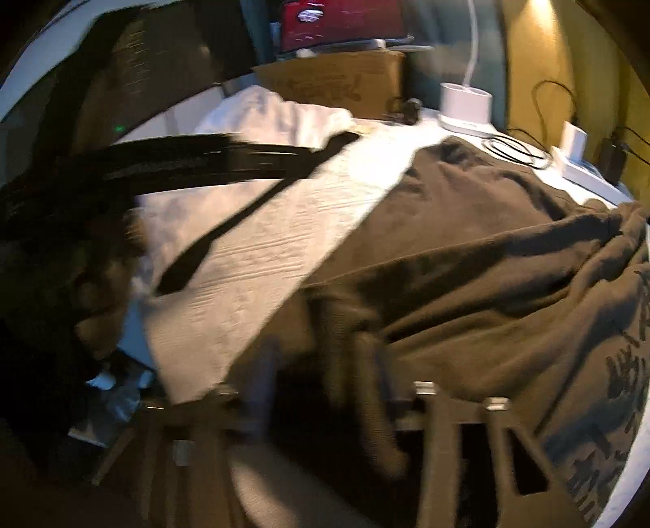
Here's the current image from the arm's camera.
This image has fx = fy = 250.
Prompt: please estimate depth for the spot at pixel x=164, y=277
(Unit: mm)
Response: 199 millimetres

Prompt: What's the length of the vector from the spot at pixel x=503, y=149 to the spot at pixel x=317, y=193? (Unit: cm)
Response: 29.6 centimetres

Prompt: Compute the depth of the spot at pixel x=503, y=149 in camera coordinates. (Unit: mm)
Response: 265 millimetres

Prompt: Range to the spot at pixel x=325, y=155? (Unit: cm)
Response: 28.1 centimetres

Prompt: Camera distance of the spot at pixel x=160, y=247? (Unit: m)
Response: 0.202 metres

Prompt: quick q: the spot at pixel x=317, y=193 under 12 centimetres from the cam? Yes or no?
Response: no

